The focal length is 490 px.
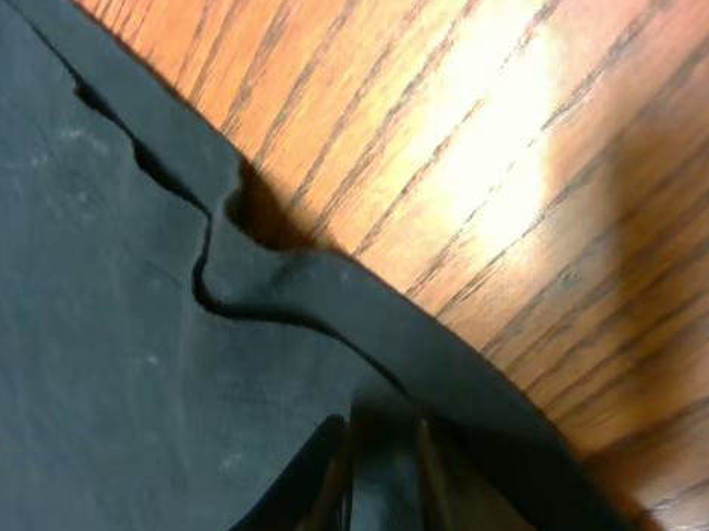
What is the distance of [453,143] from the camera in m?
0.084

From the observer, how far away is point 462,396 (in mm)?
85

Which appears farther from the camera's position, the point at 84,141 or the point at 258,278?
the point at 84,141

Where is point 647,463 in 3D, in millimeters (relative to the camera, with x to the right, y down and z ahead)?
(48, 33, 78)

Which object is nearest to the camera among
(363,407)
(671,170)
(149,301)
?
(671,170)

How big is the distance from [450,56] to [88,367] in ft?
0.403

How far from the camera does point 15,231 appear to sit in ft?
0.472

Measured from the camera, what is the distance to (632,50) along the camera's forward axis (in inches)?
2.73

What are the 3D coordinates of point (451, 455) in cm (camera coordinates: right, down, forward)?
(1.5, 2.9, 7.3)

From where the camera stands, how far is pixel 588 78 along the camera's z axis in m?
0.072

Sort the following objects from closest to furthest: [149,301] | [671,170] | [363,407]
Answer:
[671,170]
[363,407]
[149,301]

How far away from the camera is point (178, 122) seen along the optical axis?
109mm

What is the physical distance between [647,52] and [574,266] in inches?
1.31

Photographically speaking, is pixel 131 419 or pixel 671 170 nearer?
pixel 671 170

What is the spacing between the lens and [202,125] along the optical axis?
106 mm

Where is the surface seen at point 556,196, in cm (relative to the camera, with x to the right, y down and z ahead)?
(3.3, -1.1, 7.8)

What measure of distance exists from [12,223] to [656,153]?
0.524 feet

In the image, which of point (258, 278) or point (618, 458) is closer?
point (618, 458)

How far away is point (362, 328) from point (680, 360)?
5.3 cm

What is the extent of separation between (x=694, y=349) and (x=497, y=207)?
37mm

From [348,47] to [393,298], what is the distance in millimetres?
47

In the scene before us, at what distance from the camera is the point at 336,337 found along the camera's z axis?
3.79 inches

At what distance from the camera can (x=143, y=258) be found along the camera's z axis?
12.0 cm
